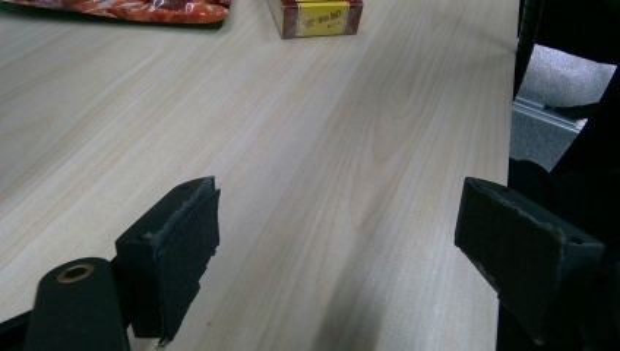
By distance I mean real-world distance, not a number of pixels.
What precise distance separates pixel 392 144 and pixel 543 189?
182 millimetres

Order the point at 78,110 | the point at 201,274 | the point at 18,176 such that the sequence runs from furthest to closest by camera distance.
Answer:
the point at 78,110 > the point at 18,176 > the point at 201,274

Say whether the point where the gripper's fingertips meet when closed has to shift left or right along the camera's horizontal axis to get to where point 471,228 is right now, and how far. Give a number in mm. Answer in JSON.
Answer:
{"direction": "right", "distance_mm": 36}

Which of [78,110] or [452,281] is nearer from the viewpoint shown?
[452,281]

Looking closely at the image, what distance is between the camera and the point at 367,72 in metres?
0.215

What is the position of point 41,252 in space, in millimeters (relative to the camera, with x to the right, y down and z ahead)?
(-109, 32, 128)

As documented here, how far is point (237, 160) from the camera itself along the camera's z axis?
0.536 feet

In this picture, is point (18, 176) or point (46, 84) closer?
point (18, 176)

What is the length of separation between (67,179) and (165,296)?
11.9cm

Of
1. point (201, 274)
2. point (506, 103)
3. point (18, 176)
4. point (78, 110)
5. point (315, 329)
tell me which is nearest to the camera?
point (201, 274)

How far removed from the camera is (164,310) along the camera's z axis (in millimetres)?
66

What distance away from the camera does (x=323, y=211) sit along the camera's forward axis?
15.1cm

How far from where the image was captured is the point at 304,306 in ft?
0.414

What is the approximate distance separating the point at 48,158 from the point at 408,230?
0.177 metres

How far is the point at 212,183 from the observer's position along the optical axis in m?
0.093

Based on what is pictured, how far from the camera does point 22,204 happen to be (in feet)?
0.454

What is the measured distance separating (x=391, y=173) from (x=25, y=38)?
9.49 inches

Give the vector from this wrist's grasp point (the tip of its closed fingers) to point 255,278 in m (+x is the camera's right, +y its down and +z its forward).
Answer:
(-0.033, 0.036, 0.018)

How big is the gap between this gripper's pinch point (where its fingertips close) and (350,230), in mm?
41

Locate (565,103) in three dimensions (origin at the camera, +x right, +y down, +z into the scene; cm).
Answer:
(94.3, -26.4, 115.3)

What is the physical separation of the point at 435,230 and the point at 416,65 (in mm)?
130

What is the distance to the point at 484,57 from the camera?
0.241 meters

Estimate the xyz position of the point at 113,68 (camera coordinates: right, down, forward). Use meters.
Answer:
(-0.120, -0.065, 0.193)

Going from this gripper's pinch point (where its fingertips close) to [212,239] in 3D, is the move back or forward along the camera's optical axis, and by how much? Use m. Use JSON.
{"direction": "back", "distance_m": 0.020}

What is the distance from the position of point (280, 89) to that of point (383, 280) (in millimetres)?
125

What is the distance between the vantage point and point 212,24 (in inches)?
8.99

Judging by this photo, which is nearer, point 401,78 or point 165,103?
point 165,103
